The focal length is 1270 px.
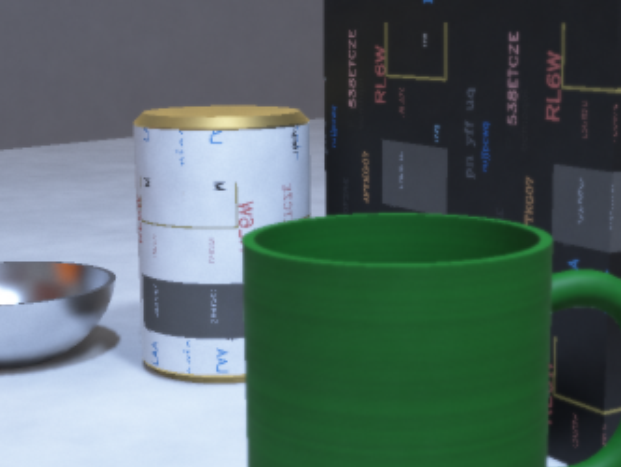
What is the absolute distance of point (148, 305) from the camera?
538mm

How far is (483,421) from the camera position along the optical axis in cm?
30.0

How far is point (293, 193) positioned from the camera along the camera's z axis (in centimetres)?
52.8

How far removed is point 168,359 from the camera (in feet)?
1.744

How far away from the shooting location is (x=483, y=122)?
1.471ft

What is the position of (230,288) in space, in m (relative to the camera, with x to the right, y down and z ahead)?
(-0.032, 0.022, 0.519)

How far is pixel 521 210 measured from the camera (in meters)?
0.435

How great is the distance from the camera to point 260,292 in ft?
1.018

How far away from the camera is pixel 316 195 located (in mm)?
1088

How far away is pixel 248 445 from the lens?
328mm

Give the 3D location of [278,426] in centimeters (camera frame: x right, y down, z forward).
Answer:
(-0.8, 4.7, 31.0)
